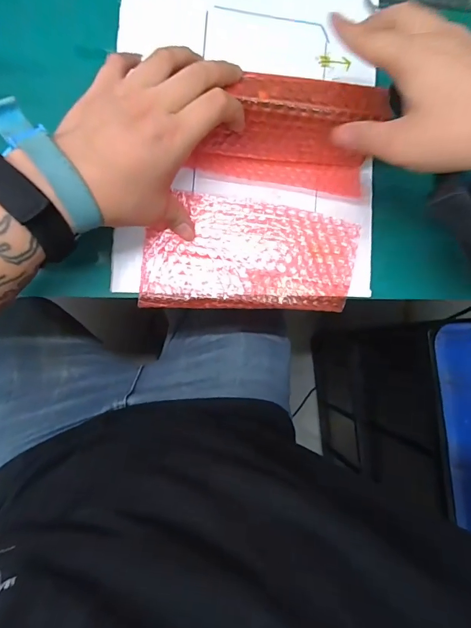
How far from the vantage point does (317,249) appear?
1.131ft

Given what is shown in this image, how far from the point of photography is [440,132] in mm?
230

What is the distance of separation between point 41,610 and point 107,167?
23.9 cm

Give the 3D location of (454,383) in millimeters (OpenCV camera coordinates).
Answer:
(302, 96, 516)

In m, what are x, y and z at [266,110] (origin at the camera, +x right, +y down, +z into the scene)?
(0.025, -0.160, 0.295)

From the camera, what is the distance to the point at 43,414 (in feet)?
1.573

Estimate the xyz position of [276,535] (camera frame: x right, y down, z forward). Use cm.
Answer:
(2.4, 12.9, 21.9)

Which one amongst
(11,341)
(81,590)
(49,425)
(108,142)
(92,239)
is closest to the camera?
(81,590)

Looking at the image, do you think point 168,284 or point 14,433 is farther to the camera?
point 14,433

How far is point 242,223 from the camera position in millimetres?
343

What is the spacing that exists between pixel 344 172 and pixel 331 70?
0.351 feet

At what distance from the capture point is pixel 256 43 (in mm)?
365

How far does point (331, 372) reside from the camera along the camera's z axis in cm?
106.2

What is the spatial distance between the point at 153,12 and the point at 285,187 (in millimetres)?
203

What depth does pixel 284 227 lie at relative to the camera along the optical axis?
0.341 m

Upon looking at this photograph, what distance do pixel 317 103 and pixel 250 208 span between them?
9.8cm

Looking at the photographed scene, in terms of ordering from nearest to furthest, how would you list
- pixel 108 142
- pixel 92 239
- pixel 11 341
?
pixel 108 142
pixel 92 239
pixel 11 341

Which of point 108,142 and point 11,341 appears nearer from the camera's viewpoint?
point 108,142

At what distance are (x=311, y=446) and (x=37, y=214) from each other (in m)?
1.052

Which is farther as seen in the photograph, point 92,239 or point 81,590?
point 92,239

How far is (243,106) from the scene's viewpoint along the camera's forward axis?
0.954 feet

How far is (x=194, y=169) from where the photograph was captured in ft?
1.137

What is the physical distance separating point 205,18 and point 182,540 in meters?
0.436
